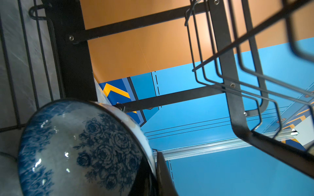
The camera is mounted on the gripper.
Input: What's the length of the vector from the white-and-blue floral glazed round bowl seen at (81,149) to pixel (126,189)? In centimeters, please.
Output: Best guess: 6.2 centimeters.
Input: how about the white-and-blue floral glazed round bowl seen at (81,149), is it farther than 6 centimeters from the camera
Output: yes
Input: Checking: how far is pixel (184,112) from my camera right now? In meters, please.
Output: Its depth is about 0.476 meters.
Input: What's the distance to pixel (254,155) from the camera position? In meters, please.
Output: I'd say 0.658 meters.
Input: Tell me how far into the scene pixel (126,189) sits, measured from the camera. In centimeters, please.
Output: It's roughly 11.4 centimeters from the lens.
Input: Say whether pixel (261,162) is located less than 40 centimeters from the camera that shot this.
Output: no
